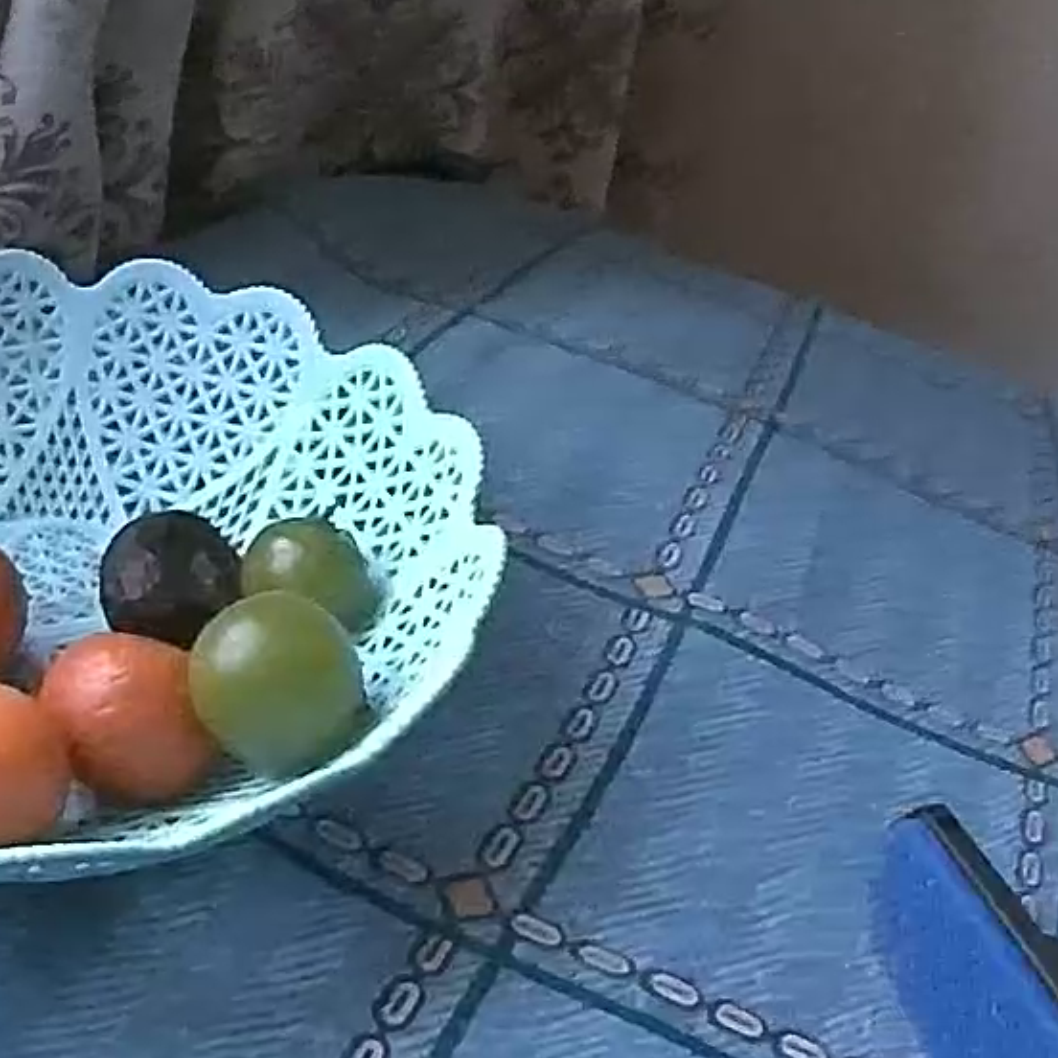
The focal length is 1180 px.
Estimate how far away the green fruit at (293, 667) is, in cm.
22.9
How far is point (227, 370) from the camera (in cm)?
33.4
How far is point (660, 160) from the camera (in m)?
1.148
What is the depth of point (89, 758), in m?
0.227
